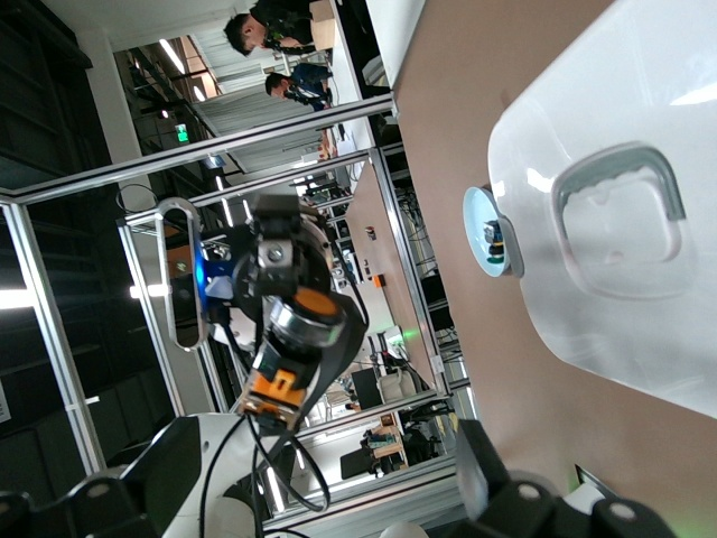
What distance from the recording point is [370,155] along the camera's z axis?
2.075m

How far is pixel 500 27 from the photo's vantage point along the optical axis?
636mm

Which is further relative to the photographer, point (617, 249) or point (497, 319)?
point (497, 319)

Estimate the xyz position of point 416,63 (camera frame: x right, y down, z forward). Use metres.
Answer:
(0.132, -0.501, 1.041)

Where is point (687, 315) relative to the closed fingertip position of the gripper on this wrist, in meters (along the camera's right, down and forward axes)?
(0.192, -0.035, 0.075)

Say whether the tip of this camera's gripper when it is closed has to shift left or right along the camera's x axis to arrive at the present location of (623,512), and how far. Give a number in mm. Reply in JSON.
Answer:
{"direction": "right", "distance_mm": 68}

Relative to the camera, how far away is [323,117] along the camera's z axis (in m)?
1.345

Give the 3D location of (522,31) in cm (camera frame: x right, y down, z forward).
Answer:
(21.9, -32.4, 58.3)

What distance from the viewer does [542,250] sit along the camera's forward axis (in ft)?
1.239

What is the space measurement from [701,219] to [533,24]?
45.5 cm

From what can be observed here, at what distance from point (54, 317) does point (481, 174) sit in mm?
1274

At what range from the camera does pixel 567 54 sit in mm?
281

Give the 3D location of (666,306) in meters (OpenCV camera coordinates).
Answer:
(0.179, 0.021, 0.253)

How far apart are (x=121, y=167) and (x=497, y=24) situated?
3.684 feet

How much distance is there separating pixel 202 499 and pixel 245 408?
29.3 centimetres

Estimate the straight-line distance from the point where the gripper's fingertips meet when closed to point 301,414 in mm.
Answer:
243

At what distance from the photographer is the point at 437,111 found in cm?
99.4

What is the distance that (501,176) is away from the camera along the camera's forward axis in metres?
0.415

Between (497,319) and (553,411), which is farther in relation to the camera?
(497,319)

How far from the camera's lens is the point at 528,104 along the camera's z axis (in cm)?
33.9

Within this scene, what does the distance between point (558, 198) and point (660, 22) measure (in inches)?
5.55

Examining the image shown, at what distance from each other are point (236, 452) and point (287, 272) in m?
0.340

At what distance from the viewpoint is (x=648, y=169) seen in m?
0.239

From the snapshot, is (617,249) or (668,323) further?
(617,249)

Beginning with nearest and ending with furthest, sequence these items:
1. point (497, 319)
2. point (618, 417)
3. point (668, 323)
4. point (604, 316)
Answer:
point (668, 323) → point (604, 316) → point (618, 417) → point (497, 319)

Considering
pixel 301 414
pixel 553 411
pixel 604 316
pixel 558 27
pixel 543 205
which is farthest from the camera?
pixel 553 411

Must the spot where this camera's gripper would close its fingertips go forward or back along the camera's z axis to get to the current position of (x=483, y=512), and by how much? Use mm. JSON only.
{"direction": "back", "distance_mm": 64}
